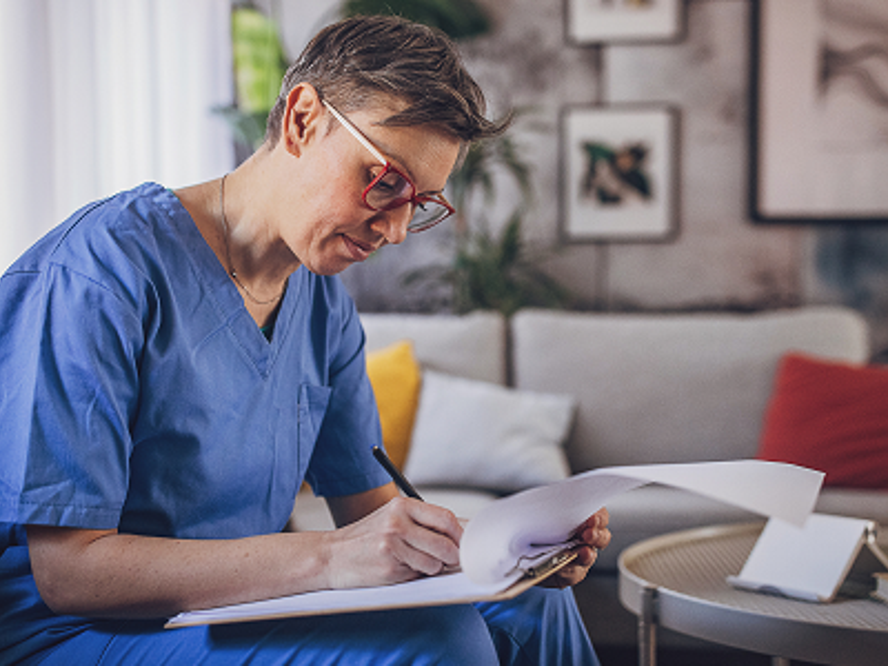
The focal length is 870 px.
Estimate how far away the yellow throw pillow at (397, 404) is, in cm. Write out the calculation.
Edge pixels: (380, 348), (404, 465)
Actual span ≈ 31.8 cm
Span in pixels = √((404 − 380)² + (465 − 348)²) = 119 px
Distance = focal length × actual span ÷ span in pixels = 870 × 31.8 ÷ 119 = 232.5 cm
